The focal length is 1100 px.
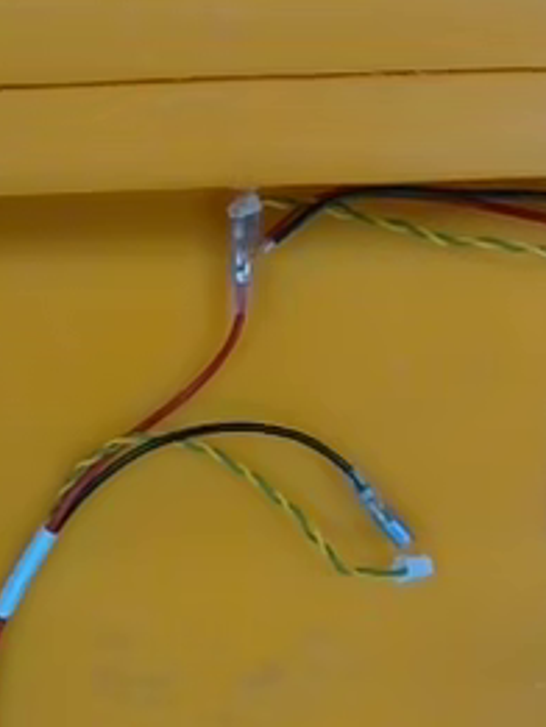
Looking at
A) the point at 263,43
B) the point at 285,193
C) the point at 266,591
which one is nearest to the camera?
the point at 263,43

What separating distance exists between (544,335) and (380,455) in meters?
0.04

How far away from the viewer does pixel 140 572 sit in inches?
9.58

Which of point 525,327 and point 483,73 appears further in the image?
point 525,327

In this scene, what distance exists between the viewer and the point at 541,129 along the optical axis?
0.553ft

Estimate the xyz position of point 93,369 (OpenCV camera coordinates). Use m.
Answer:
(-0.038, 0.001, 0.233)

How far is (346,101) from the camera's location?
165 millimetres

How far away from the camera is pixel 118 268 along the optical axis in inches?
9.03

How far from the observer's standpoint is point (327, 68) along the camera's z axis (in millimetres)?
164

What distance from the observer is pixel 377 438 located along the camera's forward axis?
24.2 centimetres

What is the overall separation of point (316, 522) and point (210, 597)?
0.03 m

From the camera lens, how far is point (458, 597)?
251 mm

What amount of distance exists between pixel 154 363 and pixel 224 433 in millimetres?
21

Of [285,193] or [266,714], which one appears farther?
[266,714]

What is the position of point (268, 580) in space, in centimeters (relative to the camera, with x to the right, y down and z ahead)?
(-0.1, 4.9, 24.6)

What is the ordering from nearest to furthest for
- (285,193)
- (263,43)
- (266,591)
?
1. (263,43)
2. (285,193)
3. (266,591)

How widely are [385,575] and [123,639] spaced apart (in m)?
0.06

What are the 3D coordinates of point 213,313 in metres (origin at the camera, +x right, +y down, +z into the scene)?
(-0.013, -0.010, 0.233)

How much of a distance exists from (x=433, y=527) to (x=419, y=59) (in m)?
0.12

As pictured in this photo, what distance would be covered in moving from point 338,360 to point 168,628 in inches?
2.83

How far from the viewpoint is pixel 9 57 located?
0.525 ft

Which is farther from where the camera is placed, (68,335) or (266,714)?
(266,714)

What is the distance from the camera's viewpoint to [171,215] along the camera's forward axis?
22.8 centimetres
